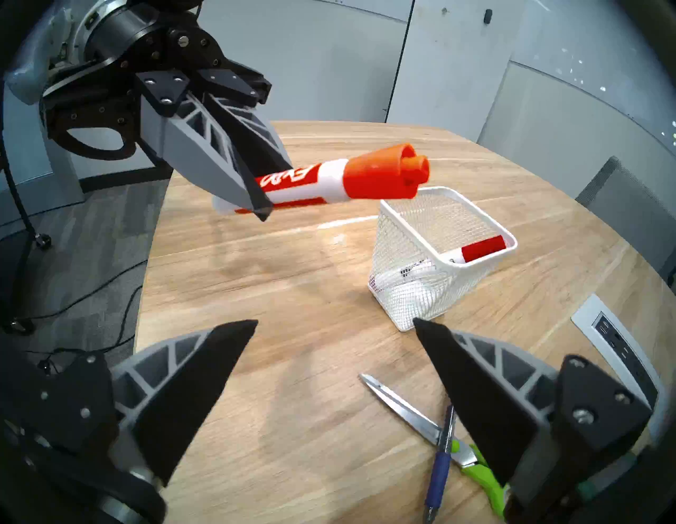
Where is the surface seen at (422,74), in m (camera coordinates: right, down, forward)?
(0.680, -1.390, 1.819)

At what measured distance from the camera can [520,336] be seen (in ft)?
0.873

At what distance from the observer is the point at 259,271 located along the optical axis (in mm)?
282

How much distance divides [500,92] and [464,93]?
55.8 centimetres

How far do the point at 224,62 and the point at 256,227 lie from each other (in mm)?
212

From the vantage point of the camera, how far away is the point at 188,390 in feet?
0.223

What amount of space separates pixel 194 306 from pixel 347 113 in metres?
2.187

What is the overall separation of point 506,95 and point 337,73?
5.693 feet

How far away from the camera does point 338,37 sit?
5.282ft

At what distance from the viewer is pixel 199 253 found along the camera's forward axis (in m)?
0.287

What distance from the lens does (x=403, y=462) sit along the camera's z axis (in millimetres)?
167

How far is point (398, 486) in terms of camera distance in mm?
154

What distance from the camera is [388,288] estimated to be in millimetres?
244

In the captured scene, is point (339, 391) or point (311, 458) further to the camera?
point (339, 391)

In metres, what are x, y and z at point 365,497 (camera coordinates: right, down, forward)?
(0.021, 0.164, 0.147)

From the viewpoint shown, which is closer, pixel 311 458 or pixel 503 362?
pixel 503 362

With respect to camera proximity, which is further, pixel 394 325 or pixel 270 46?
pixel 270 46

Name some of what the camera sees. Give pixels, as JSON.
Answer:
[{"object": "white wire-mesh pen holder", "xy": [421, 293]}]
